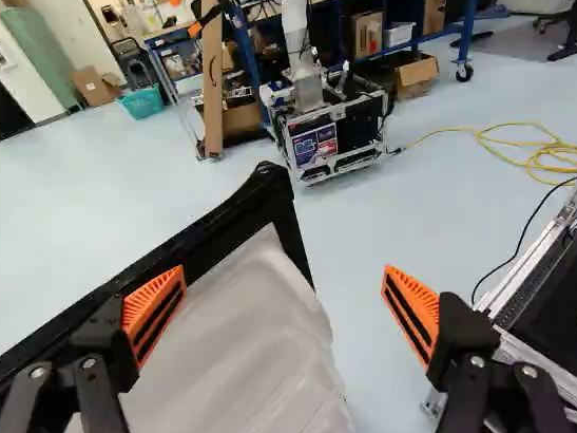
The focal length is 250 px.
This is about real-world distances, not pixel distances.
Q1. Please give distance of point (556, 406) from point (421, 365).
A1. approx. 0.81 m

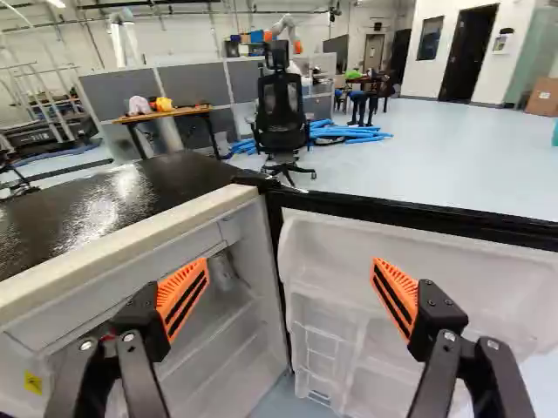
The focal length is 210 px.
Q2. Please give distance of point (165, 91) from point (411, 183).
A2. approx. 2.82 m

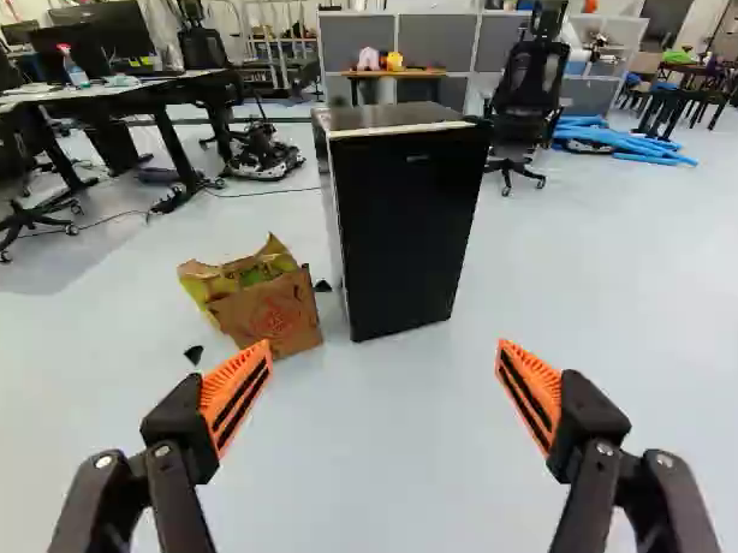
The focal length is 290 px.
Q3. Please give distance of point (529, 146) from point (583, 158).
A3. approx. 1.14 m

